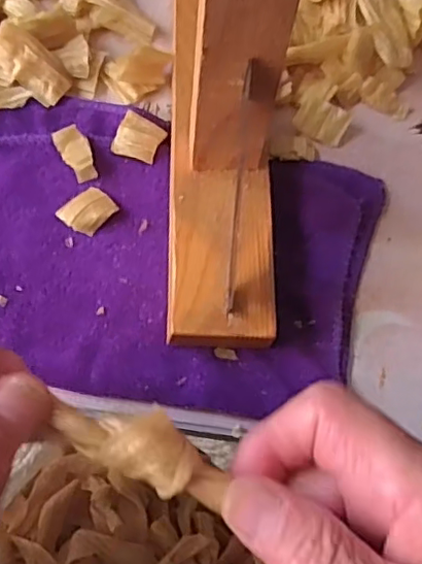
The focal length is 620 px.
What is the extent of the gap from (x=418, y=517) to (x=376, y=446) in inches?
0.83

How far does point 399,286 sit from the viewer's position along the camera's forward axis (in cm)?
31.6

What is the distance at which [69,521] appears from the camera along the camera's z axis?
528 mm

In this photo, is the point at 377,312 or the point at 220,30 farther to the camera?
the point at 377,312

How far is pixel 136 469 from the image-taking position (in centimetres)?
18.7

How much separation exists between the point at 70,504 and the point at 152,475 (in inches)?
14.98

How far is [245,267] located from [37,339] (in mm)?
100

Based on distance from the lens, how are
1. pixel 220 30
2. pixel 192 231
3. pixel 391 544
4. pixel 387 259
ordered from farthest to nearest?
1. pixel 387 259
2. pixel 192 231
3. pixel 220 30
4. pixel 391 544

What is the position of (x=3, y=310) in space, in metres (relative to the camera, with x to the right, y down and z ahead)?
(-0.097, 0.013, 0.279)

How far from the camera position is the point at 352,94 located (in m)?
0.348

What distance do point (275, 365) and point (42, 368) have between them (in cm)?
10.5

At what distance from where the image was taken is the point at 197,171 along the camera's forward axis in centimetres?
29.8

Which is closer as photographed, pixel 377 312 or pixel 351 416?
pixel 351 416

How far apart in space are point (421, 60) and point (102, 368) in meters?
0.250

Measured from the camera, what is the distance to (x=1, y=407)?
0.605 ft

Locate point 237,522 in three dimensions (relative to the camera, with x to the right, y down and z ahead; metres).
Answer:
(0.007, 0.070, 0.183)

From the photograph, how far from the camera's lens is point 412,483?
182mm

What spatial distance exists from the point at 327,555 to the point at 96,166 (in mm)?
210

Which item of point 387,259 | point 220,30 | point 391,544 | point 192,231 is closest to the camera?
point 391,544

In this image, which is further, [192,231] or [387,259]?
[387,259]

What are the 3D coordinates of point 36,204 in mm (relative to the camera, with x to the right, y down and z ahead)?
(-87, -39, 301)

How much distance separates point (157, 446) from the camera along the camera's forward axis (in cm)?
18.6

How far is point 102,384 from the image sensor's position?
0.892 ft
